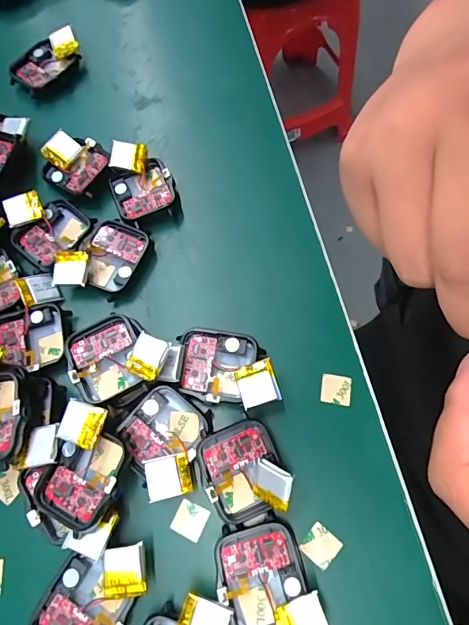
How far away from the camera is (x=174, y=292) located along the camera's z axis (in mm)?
253

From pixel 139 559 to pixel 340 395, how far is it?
4.90 inches

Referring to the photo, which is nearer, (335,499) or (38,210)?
(335,499)

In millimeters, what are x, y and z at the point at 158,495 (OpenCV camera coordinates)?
(-36, 87, 202)

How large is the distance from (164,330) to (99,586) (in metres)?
0.13

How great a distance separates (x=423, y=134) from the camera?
0.12 m

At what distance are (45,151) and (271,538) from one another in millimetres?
263

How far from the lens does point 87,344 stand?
224mm

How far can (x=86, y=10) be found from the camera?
341 mm

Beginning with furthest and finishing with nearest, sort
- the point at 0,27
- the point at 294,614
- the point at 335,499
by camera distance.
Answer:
the point at 0,27 → the point at 335,499 → the point at 294,614

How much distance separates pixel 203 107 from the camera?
1.009 feet

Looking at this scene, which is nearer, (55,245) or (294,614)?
(294,614)

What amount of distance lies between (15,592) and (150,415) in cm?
10.3

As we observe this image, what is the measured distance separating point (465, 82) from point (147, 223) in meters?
0.19

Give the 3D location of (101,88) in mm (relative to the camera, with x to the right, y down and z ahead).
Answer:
(-97, -163, 310)

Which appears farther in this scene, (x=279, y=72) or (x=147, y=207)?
(x=279, y=72)

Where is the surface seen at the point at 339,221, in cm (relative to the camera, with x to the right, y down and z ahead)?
(27.3, -23.7, 110.8)

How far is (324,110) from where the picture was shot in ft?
3.45

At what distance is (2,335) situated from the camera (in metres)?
0.24

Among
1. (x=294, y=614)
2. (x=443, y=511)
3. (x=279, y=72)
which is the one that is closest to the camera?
(x=294, y=614)

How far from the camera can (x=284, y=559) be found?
0.20 m

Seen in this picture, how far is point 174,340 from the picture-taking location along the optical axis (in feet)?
0.79

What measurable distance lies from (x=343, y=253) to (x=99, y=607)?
3.140 ft
